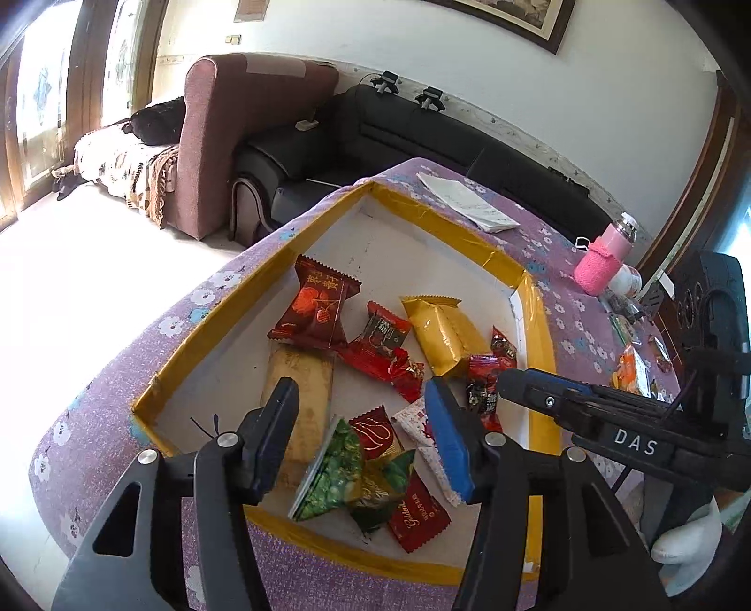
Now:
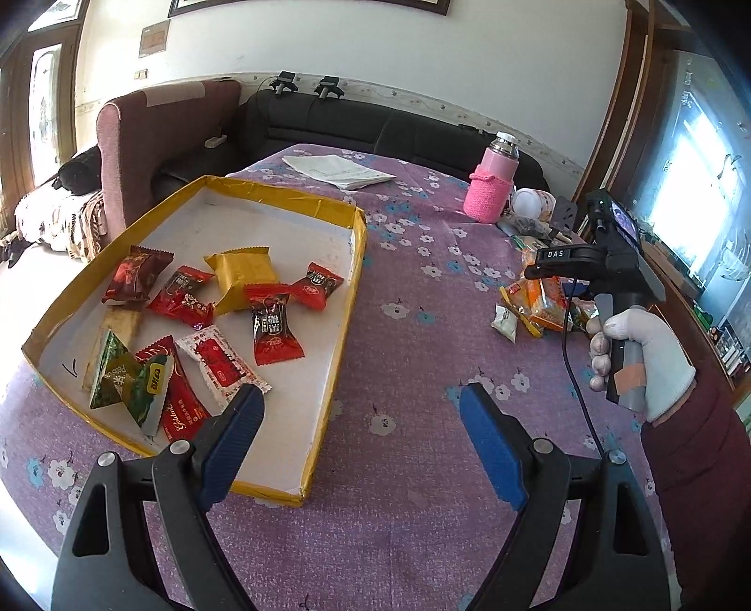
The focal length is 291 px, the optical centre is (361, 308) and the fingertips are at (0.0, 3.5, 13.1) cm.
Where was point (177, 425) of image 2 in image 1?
[408, 522]
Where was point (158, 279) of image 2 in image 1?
[342, 315]
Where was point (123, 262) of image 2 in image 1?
[305, 284]
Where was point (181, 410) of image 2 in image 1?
[416, 506]
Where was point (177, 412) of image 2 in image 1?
[410, 509]
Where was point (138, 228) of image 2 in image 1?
[308, 235]
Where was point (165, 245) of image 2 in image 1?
[341, 264]
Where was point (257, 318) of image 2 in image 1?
[473, 394]
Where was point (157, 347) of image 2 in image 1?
[367, 420]
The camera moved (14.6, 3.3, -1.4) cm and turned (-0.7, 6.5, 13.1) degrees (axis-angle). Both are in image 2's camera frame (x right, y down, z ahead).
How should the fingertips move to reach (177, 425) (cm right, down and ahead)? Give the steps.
Match in image 1: (408, 522)
Lens distortion: too large to triangulate
Depth by eye: about 13.8 cm
Right of the camera: about -11.0 cm
Down from the camera: about 7.0 cm
From the fingertips = (right, down, depth) - fingertips = (-11.0, 7.0, 13.8) - (0.0, 3.5, 13.1) = (-11.0, 3.5, 0.7) cm
Between the fingers? no
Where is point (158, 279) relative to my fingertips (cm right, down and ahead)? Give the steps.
Match in image 1: (342, 315)
Lens distortion: too large to triangulate
Depth by eye: about 21.4 cm
Right of the camera: about -18.2 cm
Down from the camera: about -2.6 cm
From the fingertips = (right, down, depth) - fingertips = (-18.2, -2.6, 21.4) - (0.0, 3.5, 13.1) = (-18.2, -6.1, 8.3) cm
Between the fingers? no
